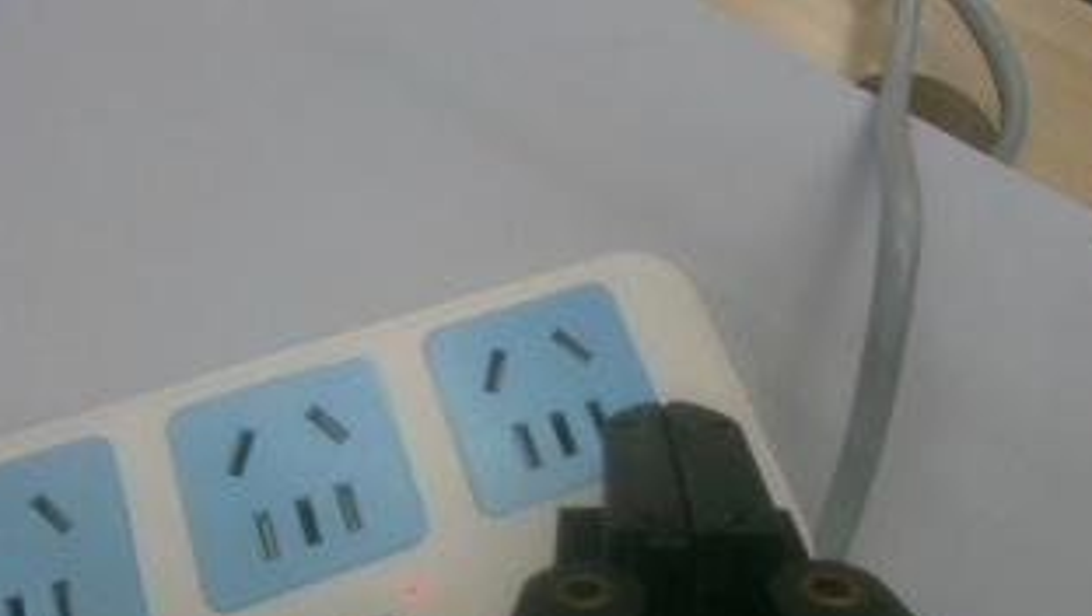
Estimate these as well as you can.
### In this frame rotated by 180 degrees, is the end socket to the left or right of the strip?
left

### To guide a person at the camera from the end socket to the strip, do I say go left or right?
left

### Measuring in pixels up from the bottom edge of the photo, is the strip at a greater height than the end socket?
no

### Reading the image line by line, starting at the top like a page of text, which of the end socket or the strip comes earlier?
the end socket

